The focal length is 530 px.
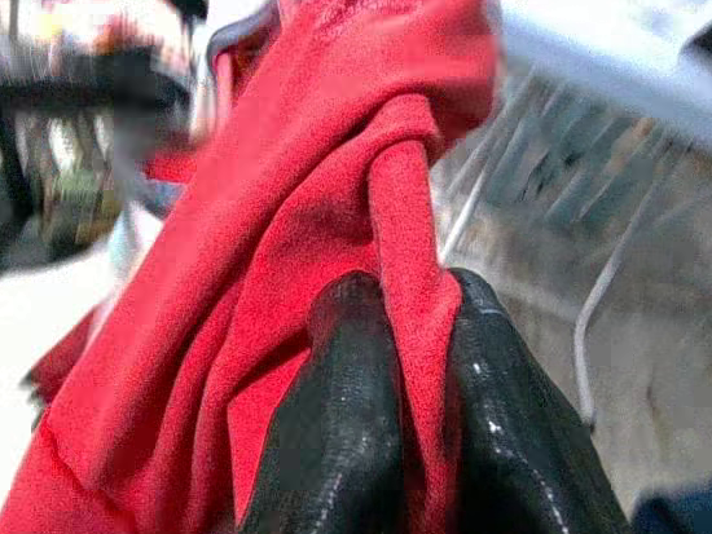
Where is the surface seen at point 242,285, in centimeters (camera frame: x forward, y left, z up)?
(10.3, 2.2, -0.4)

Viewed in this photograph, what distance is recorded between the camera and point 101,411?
4.59 inches

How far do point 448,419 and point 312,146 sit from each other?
56 millimetres

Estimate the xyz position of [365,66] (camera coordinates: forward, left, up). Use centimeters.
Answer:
(9.8, -0.2, 3.8)

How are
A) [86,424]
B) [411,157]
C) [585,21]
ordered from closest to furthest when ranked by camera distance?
1. [411,157]
2. [86,424]
3. [585,21]

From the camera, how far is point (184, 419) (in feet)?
0.359

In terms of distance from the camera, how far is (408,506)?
6.1 cm

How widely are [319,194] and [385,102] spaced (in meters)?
0.021

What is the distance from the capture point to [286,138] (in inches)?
3.90

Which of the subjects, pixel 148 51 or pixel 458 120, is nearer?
pixel 458 120

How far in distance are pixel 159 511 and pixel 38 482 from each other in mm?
34

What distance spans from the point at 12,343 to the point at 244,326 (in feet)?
3.355

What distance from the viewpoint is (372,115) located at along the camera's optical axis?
9.5cm

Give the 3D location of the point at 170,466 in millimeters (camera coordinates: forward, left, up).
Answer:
(114, 40, -43)

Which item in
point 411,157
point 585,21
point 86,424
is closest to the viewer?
point 411,157

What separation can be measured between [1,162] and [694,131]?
1131mm

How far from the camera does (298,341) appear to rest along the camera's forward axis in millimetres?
96

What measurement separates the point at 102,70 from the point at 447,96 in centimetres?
54.8

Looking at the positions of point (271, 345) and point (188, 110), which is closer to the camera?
point (271, 345)

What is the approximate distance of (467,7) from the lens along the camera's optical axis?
0.107m

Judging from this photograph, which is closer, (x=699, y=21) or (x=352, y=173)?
(x=352, y=173)

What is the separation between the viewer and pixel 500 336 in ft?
0.213

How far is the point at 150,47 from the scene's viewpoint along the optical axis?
0.564 metres
